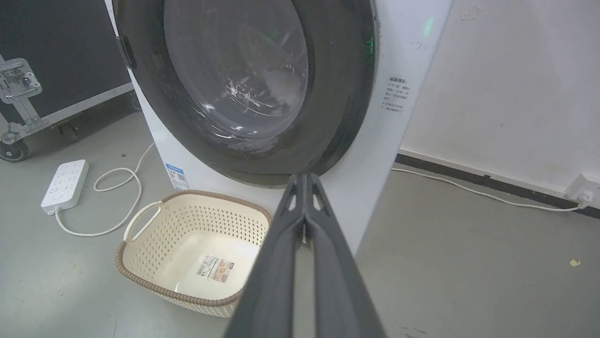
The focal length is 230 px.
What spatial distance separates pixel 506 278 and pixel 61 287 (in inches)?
45.38

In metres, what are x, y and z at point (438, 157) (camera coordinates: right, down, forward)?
(0.543, -0.038, 0.873)

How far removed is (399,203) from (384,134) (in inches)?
20.62

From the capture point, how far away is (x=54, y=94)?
83.0cm

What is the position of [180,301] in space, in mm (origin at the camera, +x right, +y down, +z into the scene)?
(-209, 240, 403)

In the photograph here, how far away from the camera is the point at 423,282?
1.909 ft

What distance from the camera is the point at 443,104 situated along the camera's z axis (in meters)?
0.765

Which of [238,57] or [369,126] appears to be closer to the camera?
[369,126]

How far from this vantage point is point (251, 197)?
59.2 centimetres

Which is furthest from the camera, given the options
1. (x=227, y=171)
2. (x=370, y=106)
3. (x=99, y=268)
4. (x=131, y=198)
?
(x=131, y=198)

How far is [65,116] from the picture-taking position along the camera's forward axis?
0.886 metres

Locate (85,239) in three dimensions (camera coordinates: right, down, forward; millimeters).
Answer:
(-612, 209, 637)

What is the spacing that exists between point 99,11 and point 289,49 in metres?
1.045

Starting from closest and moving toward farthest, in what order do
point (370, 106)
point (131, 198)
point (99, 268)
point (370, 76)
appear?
1. point (370, 76)
2. point (370, 106)
3. point (99, 268)
4. point (131, 198)

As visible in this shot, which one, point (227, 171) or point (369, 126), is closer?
point (369, 126)

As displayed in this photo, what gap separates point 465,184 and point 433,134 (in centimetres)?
23.3

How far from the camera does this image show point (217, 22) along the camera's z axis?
15.57 inches

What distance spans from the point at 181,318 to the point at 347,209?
439 millimetres

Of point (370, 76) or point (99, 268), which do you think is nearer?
point (370, 76)

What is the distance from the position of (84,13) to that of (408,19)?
47.18 inches

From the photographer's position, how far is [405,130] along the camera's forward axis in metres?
0.334

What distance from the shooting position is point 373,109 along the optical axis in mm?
336

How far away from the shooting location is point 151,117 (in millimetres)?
576
